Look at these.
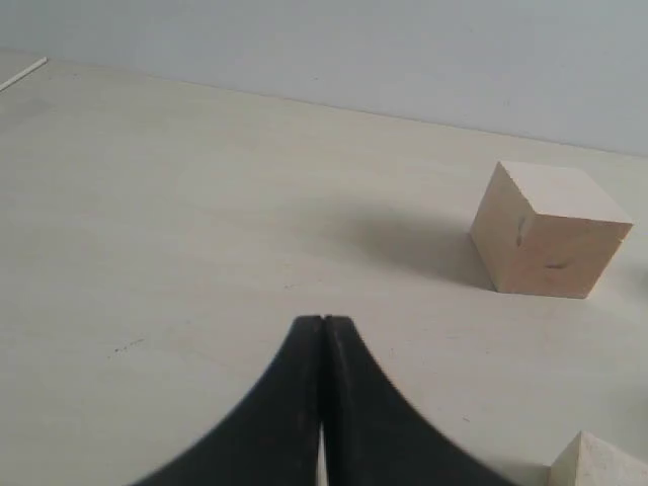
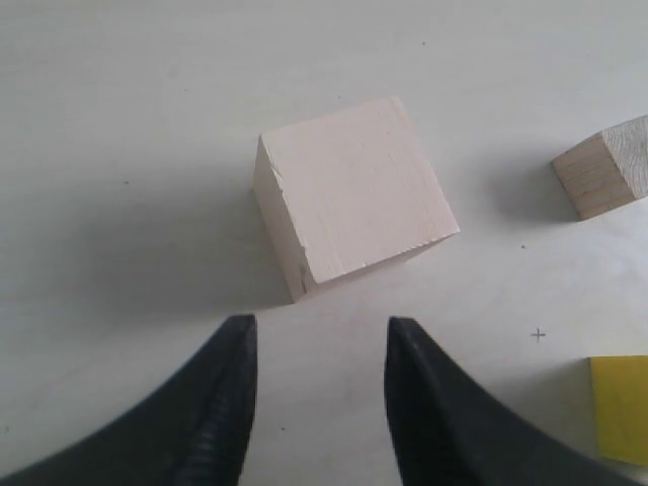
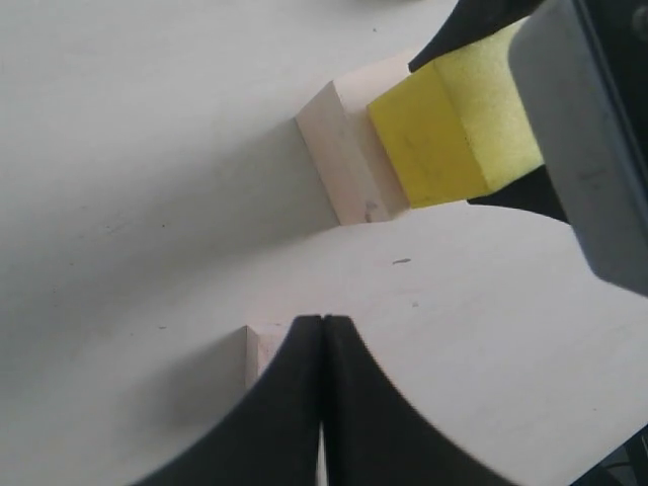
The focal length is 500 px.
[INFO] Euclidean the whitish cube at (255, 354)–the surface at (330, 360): 20.1 centimetres
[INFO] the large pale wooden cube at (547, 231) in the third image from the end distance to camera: 37.2 centimetres
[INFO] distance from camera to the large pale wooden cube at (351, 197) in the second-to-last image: 24.3 centimetres
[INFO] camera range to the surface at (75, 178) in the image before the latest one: 30.0 centimetres
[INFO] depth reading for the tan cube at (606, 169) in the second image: 32.1 centimetres
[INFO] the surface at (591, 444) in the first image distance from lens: 25.8 centimetres
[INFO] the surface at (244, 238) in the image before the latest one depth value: 30.8 centimetres
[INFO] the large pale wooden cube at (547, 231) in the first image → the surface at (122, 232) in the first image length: 32.7 centimetres
